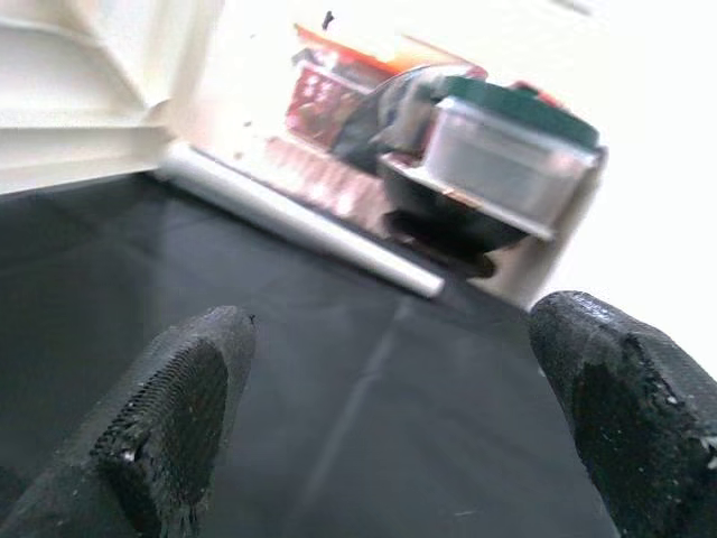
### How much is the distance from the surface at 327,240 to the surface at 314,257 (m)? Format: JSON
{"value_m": 0.037}

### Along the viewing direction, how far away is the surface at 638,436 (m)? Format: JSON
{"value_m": 0.067}

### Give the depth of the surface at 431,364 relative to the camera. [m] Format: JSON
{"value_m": 0.457}

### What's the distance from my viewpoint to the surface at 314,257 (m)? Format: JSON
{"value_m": 0.594}

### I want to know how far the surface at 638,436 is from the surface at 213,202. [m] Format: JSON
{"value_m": 0.608}

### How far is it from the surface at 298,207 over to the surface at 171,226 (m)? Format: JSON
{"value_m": 0.171}

